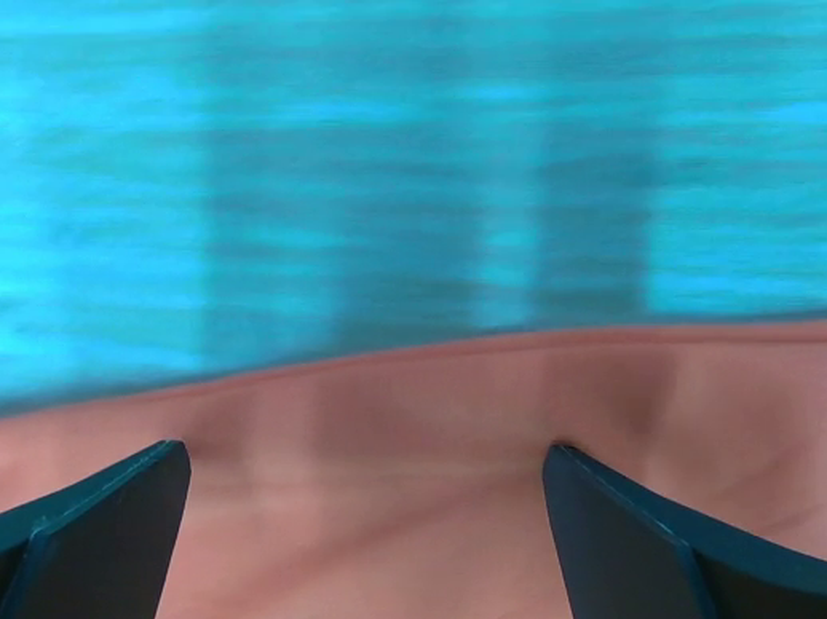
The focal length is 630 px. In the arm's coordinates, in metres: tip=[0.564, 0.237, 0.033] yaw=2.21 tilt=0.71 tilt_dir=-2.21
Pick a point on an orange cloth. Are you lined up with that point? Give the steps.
Orange cloth: at (364, 610)
Where the gripper would land, going straight down: (371, 444)
Error right in the image ~ -0.002 m
Error up in the image ~ -0.048 m
Image right, in the arm's axes = (cos(yaw), sin(yaw)) = (cos(2.21), sin(2.21)) = (-0.597, 0.803)
Image up, in the arm's axes = (-sin(yaw), cos(yaw)) = (-0.803, -0.597)
Move = error right * image right + error up * image up = -0.002 * (-0.597, 0.803) + (-0.048) * (-0.803, -0.597) = (0.040, 0.027) m
Goal = tip + move = (0.564, 0.237) + (0.040, 0.027) = (0.604, 0.264) m
Length of the move = sqrt(0.040**2 + 0.027**2) = 0.048 m
Lined up (within 0.02 m)? 0.048 >= 0.02, so no
